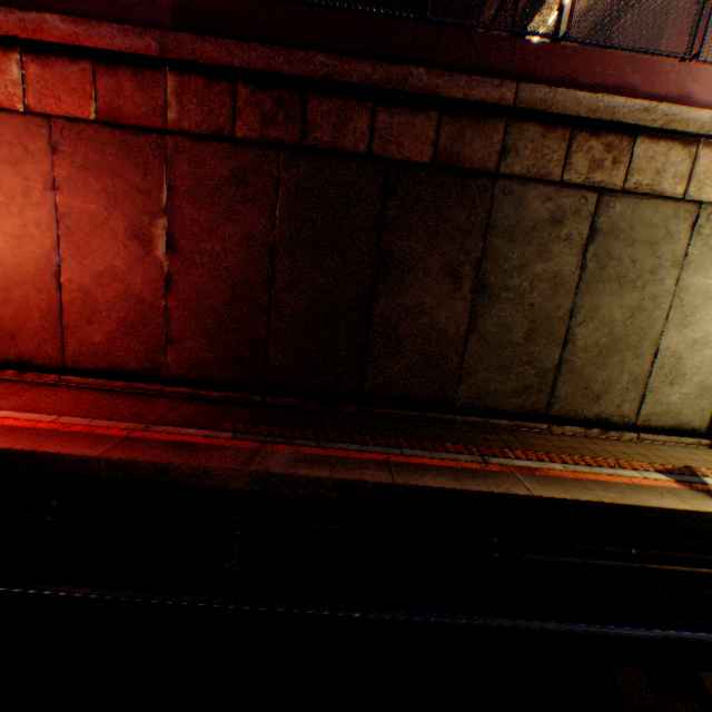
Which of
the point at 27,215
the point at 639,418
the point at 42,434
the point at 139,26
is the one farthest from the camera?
the point at 639,418

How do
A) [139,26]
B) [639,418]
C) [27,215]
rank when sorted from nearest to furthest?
[139,26], [27,215], [639,418]

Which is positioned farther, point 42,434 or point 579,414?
point 579,414

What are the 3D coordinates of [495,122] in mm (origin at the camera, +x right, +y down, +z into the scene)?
(2517, -4202, 6418)

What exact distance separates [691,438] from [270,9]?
11813 millimetres

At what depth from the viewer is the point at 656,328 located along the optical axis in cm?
734

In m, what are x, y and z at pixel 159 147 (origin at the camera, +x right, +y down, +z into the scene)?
(-3.54, -3.76, 6.41)

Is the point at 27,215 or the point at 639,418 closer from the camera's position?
the point at 27,215

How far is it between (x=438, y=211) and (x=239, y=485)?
19.1 feet

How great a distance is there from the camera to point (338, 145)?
6.44 meters

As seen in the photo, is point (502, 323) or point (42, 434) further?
point (502, 323)

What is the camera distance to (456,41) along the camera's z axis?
631 centimetres

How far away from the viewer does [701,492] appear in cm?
571

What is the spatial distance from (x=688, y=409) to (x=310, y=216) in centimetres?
897

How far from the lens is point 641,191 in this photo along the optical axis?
673 cm

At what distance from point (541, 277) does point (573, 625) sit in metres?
5.65

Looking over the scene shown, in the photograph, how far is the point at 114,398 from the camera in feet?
22.1

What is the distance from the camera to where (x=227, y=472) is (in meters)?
4.88

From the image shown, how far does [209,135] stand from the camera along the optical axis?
6355 millimetres

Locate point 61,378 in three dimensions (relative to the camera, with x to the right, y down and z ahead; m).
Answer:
(-5.90, 0.46, 7.14)

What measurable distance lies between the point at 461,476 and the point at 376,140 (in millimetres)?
5930

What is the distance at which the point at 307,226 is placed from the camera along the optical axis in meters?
6.75

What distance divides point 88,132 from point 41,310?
3450 millimetres
